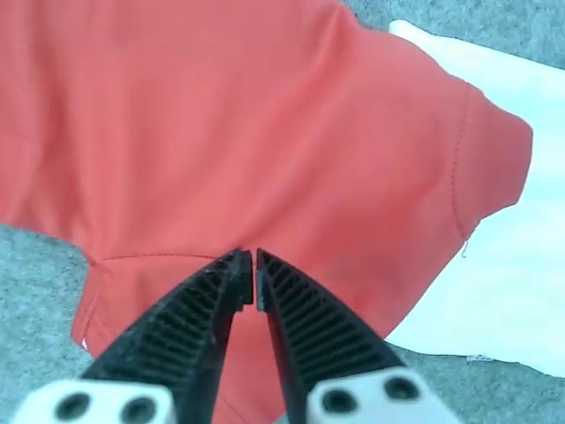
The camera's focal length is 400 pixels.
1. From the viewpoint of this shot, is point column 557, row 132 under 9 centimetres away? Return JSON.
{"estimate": false}
